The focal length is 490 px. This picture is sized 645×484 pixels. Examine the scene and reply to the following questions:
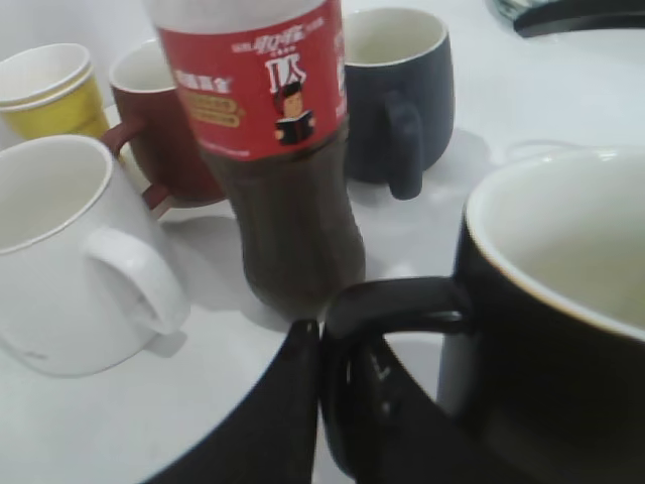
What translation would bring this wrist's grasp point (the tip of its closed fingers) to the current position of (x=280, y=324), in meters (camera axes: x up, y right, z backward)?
(-0.015, -0.024, -0.132)

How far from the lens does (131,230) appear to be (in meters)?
0.23

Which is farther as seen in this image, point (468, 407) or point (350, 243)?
point (350, 243)

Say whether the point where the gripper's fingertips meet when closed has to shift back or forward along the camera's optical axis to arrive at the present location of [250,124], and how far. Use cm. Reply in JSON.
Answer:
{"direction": "forward", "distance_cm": 4.0}

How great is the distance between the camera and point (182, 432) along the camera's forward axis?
0.22m

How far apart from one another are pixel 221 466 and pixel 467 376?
2.30 inches

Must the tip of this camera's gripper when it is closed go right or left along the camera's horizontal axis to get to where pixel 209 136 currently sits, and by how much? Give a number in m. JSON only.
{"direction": "left", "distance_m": 0.041}

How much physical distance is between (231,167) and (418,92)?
5.55 inches

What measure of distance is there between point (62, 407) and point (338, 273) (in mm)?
144

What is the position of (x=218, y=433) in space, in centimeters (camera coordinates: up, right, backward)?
(-3.0, -1.5, -7.3)

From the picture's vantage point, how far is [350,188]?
322 millimetres

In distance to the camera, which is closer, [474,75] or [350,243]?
[350,243]

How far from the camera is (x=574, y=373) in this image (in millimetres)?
81

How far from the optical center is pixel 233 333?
0.826 feet

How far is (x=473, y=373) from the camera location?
10.1 cm

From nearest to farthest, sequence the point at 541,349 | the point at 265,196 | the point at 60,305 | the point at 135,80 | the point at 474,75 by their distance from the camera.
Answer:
the point at 541,349 → the point at 265,196 → the point at 60,305 → the point at 135,80 → the point at 474,75

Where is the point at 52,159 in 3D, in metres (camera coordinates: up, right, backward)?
(0.033, -0.137, -0.254)

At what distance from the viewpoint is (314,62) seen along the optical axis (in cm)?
15.6

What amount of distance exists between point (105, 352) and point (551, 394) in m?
0.21

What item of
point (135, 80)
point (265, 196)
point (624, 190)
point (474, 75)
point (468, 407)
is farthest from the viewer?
point (474, 75)

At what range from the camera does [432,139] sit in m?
0.30

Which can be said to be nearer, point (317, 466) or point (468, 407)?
point (468, 407)

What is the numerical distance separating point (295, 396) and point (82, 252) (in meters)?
0.16

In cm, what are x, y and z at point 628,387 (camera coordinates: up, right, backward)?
(-2.5, 4.6, -7.6)

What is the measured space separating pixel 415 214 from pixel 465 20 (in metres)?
0.27

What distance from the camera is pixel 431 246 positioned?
0.901 ft

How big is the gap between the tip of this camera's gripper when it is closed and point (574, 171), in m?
0.08
